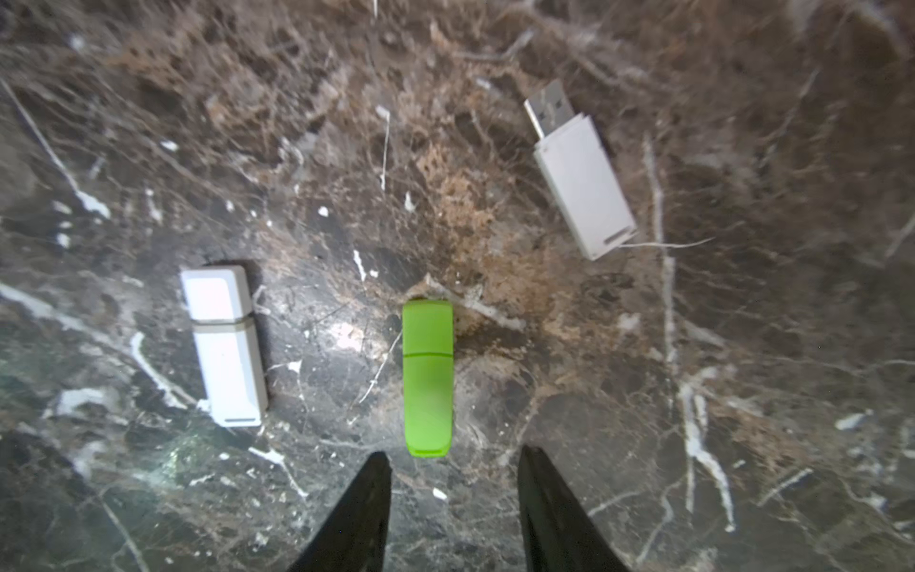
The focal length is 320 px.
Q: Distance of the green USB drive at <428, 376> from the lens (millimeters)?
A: 118 millimeters
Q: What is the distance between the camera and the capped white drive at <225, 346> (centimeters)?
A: 11.2 centimeters
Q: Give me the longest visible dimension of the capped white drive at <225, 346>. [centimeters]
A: 5.8 centimeters
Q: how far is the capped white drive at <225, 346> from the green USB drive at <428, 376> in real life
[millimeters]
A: 72 millimeters
